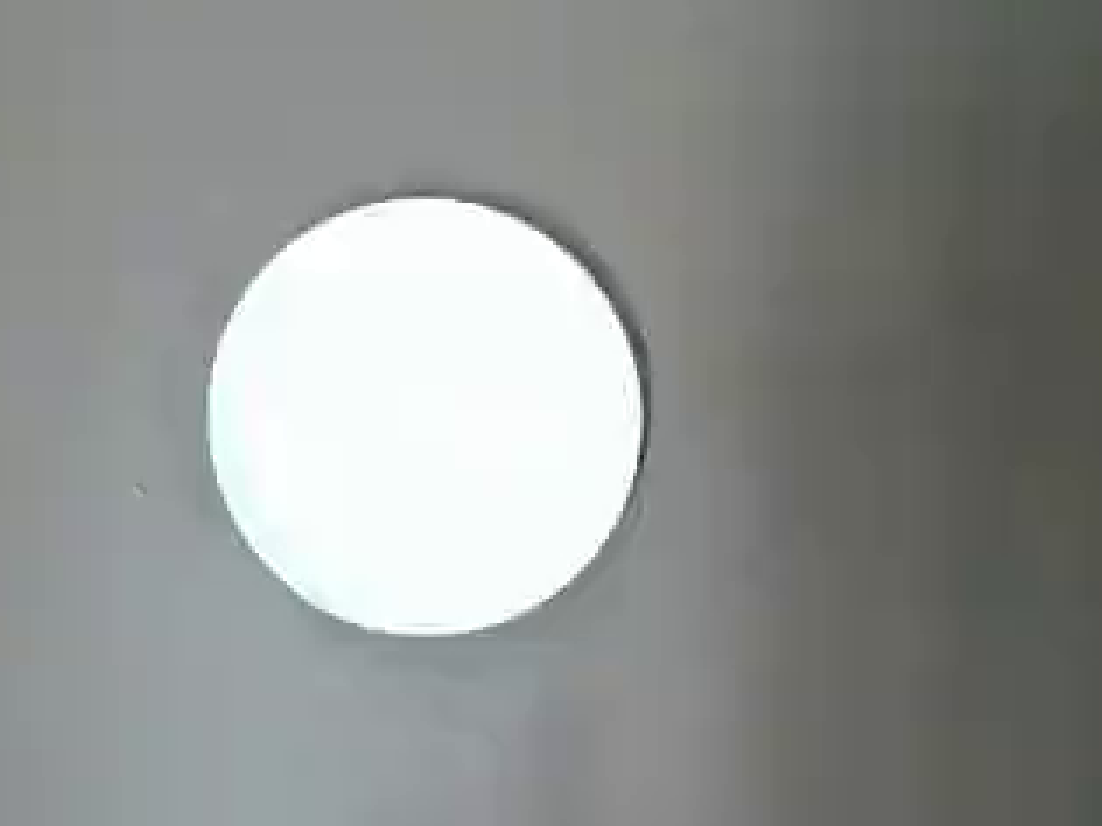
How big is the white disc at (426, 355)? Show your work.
Actual span ≈ 18.6 cm
Opposite edges: (426, 201), (426, 635)
Apparent span = 635 − 201 = 434 px
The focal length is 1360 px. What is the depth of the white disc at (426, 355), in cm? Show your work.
Distance from the camera = focal length × actual span ÷ apparent span = 1360 × 18.6 ÷ 434 = 58.3 cm
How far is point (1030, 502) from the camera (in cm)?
59.3
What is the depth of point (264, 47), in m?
0.58
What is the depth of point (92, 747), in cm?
62.3
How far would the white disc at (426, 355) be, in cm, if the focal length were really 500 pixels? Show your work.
Distance from the camera = focal length × actual span ÷ apparent span = 500 × 18.6 ÷ 434 = 21.4 cm
